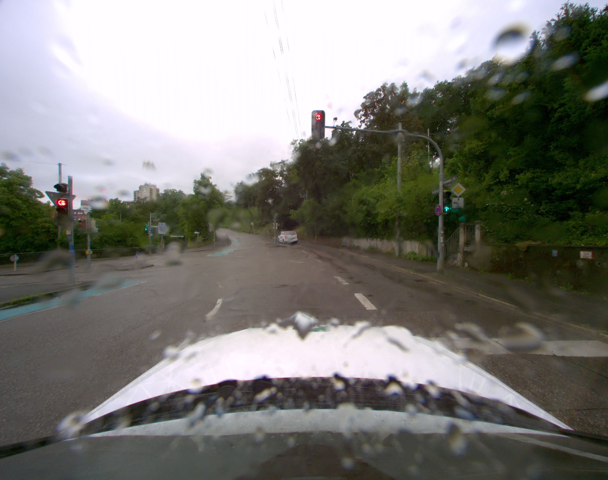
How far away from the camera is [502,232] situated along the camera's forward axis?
8234mm

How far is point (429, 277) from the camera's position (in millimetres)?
8496

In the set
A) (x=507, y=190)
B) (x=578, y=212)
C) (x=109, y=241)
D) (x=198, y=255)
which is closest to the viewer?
(x=578, y=212)

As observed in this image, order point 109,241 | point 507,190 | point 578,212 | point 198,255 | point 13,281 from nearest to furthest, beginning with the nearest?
point 578,212
point 507,190
point 13,281
point 198,255
point 109,241

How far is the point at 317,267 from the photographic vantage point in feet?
38.1

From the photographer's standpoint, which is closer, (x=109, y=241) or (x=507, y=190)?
(x=507, y=190)

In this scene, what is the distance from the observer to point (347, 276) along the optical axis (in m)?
9.23

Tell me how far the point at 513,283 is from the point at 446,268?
11.0 feet

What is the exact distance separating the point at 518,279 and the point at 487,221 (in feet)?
8.34

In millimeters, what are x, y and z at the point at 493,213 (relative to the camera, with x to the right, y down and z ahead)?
(6968, -930, 8555)

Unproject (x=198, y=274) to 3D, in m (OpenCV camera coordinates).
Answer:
(-5.00, 1.61, 10.37)

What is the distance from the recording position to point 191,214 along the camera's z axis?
34.4 metres

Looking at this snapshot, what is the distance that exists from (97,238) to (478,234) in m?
31.3

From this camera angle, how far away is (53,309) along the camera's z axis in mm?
5606

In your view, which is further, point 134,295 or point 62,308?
point 134,295

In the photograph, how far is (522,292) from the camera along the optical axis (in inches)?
234

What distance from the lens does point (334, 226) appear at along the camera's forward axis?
3147 centimetres

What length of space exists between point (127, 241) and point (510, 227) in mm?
31758

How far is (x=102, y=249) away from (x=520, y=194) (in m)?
31.9

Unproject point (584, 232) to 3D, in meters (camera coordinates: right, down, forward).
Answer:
(7.57, -0.16, 6.24)

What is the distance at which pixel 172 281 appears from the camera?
8799 millimetres

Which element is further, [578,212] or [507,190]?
[507,190]

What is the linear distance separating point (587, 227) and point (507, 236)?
1.92m
